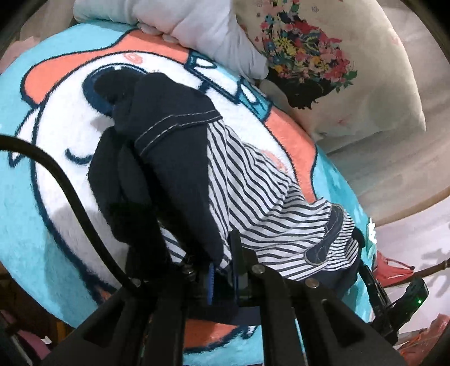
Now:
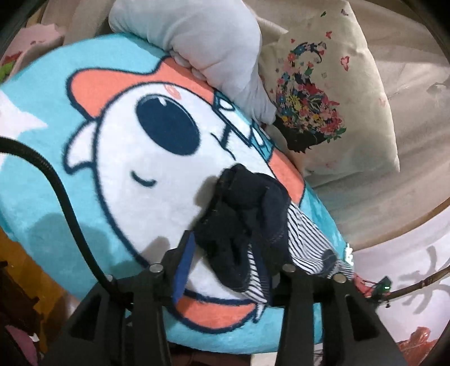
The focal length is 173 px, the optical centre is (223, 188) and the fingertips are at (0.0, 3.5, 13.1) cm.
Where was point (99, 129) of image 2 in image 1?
[42, 113]
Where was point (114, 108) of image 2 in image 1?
[60, 88]
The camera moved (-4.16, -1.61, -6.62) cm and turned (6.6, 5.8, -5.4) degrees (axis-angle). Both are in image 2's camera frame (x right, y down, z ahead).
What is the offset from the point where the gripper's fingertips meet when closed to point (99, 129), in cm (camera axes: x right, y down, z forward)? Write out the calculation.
Match in image 1: (42, 113)
Lens distortion: too large to triangulate
Depth by eye ≈ 13.6 cm
Right of the camera ≈ -12.8 cm
Down from the camera ≈ -6.1 cm
From the fingertips = (right, down, depth) - fingertips = (-12.8, -6.1, 13.6) - (0.0, 3.5, 13.1) = (-12.8, -9.6, 0.5) cm
If I closed now, would that point be between the fingertips? no
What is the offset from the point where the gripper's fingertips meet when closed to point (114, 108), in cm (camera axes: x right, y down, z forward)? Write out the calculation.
Match in image 1: (60, 88)
Lens distortion: too large to triangulate
Depth by eye ≈ 15.4 cm
Right of the camera ≈ -12.6 cm
Down from the camera ≈ -9.3 cm
From the fingertips = (right, down, depth) - fingertips = (-12.6, -9.3, 15.4) - (0.0, 3.5, 13.1) = (-12.6, -12.8, 2.3) cm
If I closed now, would that point be between the fingertips? no
